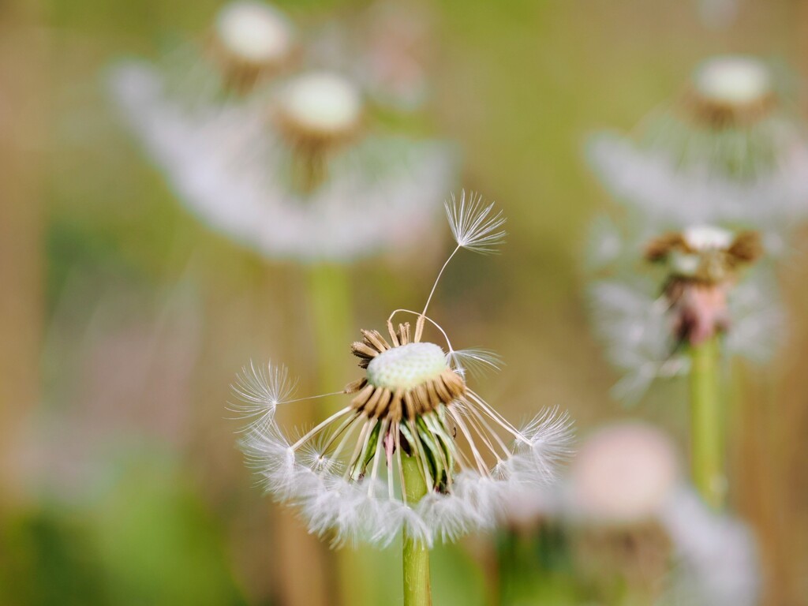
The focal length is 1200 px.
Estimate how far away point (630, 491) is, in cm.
18.8
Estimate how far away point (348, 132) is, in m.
0.25
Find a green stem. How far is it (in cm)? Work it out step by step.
Pixel: (706, 423)
Endpoints: (705, 342), (711, 505)
Size in pixels = √((711 − 705)² + (505 − 342)²) = 163 px
True size ≈ 2.3 cm
Depth = focal length × true size / size in pixels = 1200 × 2.3 / 163 = 16.9 cm
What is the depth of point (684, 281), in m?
0.17
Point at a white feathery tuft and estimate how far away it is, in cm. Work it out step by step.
Pixel: (389, 512)
Endpoints: (267, 491), (553, 476)
Size in pixels = √((553 − 267)² + (491 − 476)²) = 286 px
True size ≈ 3.2 cm
Depth = focal length × true size / size in pixels = 1200 × 3.2 / 286 = 13.4 cm
